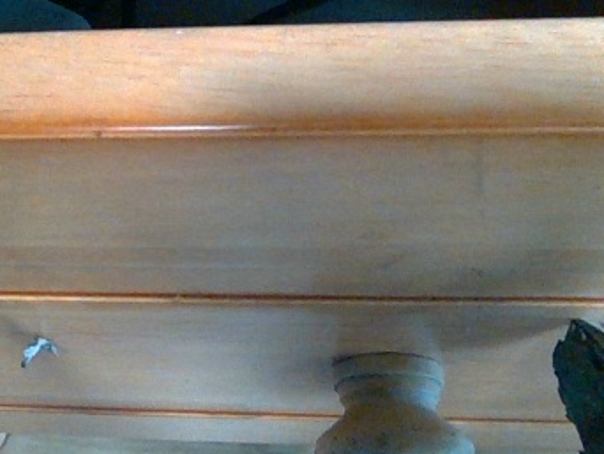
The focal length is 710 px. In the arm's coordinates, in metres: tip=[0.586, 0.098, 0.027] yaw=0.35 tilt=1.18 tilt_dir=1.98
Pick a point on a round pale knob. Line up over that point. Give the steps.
Round pale knob: at (396, 430)
Going straight down, the gripper lands at: (254, 335)
Offset right in the picture ~ 0.019 m
Offset up in the picture ~ -0.011 m
Picture right, in the arm's axes = (cos(yaw), sin(yaw)) = (cos(0.35), sin(0.35)) = (0.939, 0.343)
Picture up, in the arm's axes = (-sin(yaw), cos(yaw)) = (-0.343, 0.939)
Move = offset right * picture right + offset up * picture up = 0.019 * (0.939, 0.343) + (-0.011) * (-0.343, 0.939) = (0.022, -0.004) m
New position = tip + move = (0.586, 0.098) + (0.022, -0.004) = (0.608, 0.094) m
Distance to move = sqrt(0.022**2 + (-0.004)**2) = 0.022 m
Lined up before the move (within 0.02 m)? 0.022 >= 0.02, so no
